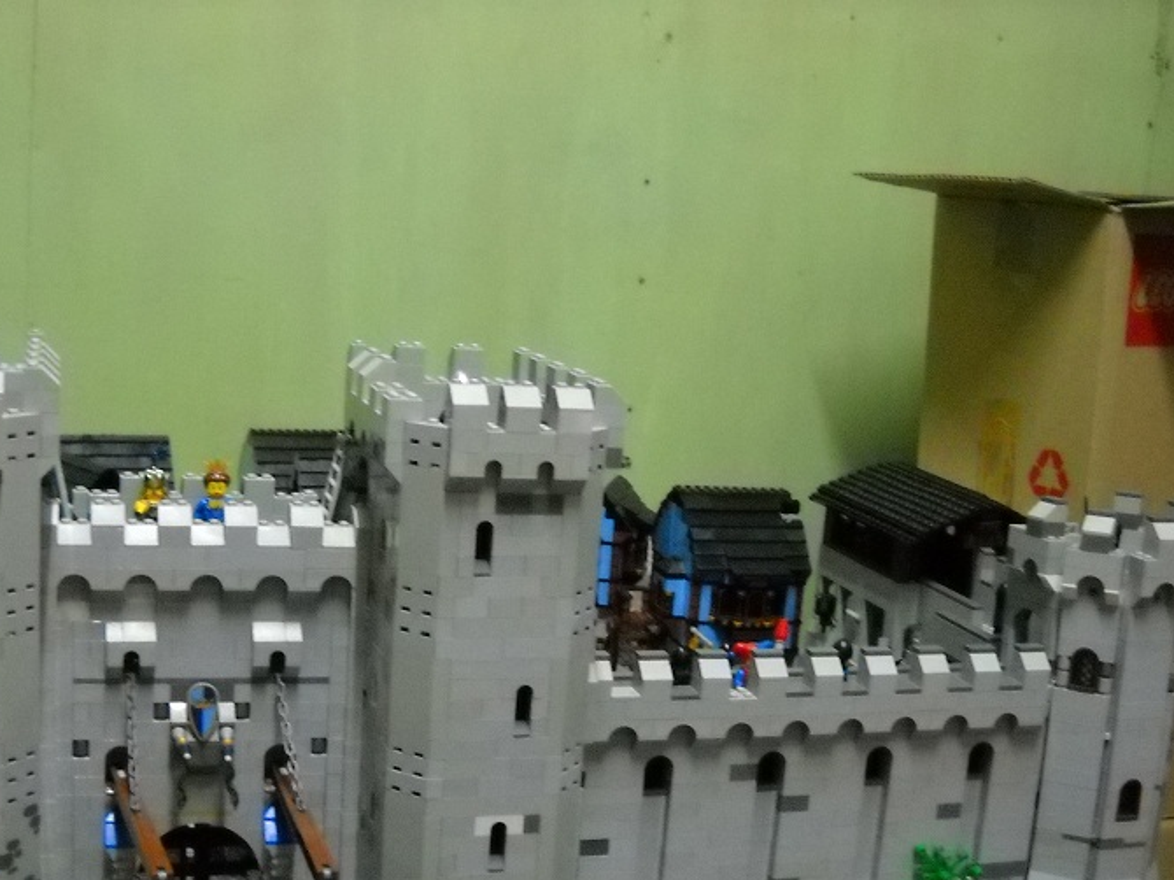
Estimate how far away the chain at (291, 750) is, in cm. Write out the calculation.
Edges: (277, 674), (298, 806)
True size ~ 6.6 cm
Apparent size = sqrt((298 - 277)**2 + (806 - 674)**2) = 134 px
Focal length ~ 1660 px
Depth = focal length * true size / apparent size = 1660 * 6.6 / 134 = 81.8 cm
